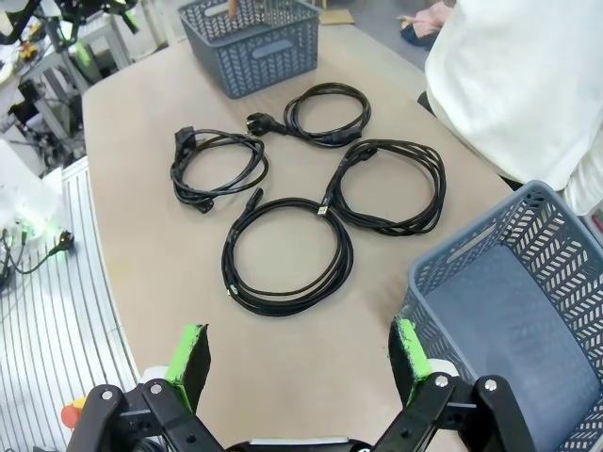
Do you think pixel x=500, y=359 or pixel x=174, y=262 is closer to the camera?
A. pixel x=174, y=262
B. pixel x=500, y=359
B
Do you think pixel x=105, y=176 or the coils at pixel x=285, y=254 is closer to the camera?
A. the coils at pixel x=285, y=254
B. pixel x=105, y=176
A
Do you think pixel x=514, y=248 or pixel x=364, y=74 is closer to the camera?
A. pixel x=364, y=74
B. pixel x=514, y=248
B
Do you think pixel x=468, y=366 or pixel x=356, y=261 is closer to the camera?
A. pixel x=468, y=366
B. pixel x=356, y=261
A
